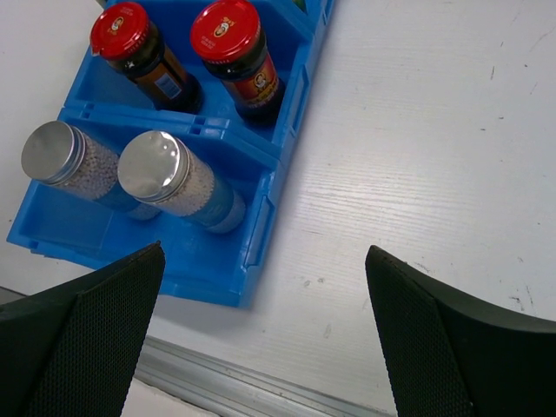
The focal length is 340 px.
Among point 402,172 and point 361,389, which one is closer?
point 361,389

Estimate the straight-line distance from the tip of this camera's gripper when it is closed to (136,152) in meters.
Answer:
0.175

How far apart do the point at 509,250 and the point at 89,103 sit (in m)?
0.453

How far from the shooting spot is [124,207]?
1.239 feet

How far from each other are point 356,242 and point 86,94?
0.341 meters

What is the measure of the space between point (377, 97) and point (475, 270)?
0.218 m

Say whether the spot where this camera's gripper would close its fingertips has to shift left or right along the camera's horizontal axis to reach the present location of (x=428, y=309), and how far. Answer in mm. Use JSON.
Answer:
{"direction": "right", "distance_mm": 45}

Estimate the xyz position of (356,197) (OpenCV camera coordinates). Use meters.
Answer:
(0.087, -0.018, 0.376)

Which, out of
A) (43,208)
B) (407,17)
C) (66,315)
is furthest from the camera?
(407,17)

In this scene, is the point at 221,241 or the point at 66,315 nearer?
the point at 66,315

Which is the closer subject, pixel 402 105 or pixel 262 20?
pixel 262 20

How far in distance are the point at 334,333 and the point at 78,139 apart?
0.306 meters

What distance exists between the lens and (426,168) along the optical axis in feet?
1.196

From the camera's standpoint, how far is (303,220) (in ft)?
1.262

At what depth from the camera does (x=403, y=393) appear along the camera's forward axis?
10.5 cm

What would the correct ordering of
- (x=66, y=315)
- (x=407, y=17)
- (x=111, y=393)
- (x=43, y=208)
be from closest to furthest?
(x=66, y=315), (x=111, y=393), (x=43, y=208), (x=407, y=17)

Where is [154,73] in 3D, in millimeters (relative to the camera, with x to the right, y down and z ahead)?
(-136, -153, 369)

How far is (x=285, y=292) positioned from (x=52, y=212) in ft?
0.879

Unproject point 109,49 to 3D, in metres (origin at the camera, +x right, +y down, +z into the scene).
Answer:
(-0.168, -0.162, 0.334)

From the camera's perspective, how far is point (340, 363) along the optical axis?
1.110 feet

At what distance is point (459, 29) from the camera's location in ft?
1.296

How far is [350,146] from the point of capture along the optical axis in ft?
1.289

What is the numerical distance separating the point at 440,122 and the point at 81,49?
556mm

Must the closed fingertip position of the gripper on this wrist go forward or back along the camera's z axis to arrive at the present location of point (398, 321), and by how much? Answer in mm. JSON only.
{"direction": "back", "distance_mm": 41}

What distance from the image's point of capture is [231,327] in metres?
0.375

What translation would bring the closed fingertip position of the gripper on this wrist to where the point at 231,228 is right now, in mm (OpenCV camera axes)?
(-48, 1, 244)

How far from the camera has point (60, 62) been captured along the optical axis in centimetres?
55.2
